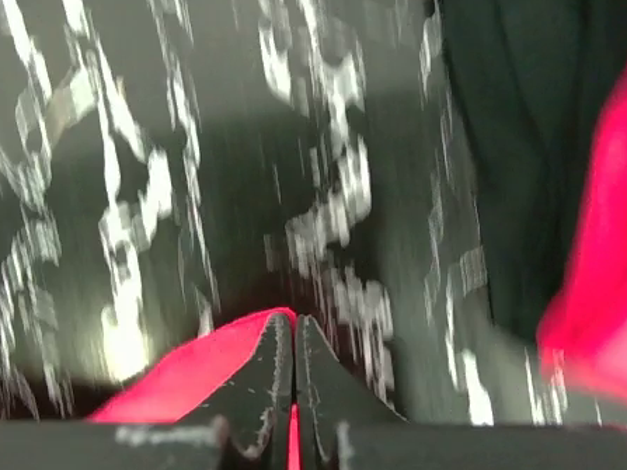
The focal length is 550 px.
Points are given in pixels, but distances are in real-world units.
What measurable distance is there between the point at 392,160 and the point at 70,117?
175mm

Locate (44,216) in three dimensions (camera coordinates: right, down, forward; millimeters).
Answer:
(-149, -10, 300)

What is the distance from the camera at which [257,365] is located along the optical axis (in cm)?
10.7

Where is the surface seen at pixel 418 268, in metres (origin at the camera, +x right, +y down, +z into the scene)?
(0.057, 0.018, 0.299)

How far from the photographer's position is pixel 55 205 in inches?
11.78

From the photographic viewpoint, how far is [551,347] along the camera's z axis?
238 millimetres

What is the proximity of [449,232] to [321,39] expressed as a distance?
12.2 centimetres

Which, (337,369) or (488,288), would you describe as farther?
(488,288)

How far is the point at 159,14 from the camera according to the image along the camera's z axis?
293mm

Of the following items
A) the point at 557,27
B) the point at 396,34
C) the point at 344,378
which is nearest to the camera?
the point at 344,378

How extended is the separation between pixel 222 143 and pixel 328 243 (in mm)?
78

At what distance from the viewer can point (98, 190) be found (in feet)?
0.98

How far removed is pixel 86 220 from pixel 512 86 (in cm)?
23.2

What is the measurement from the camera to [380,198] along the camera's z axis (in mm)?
297

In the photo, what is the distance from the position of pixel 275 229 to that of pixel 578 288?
0.493 ft

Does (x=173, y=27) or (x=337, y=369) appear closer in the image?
(x=337, y=369)

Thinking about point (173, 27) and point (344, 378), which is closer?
point (344, 378)

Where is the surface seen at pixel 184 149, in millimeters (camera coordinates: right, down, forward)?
(-70, -46, 297)

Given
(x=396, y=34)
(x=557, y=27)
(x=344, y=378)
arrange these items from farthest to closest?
(x=396, y=34) → (x=557, y=27) → (x=344, y=378)

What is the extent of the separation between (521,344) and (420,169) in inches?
4.37

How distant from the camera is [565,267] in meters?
0.25

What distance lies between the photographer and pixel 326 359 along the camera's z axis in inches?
4.38

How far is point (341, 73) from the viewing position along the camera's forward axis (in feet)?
0.96
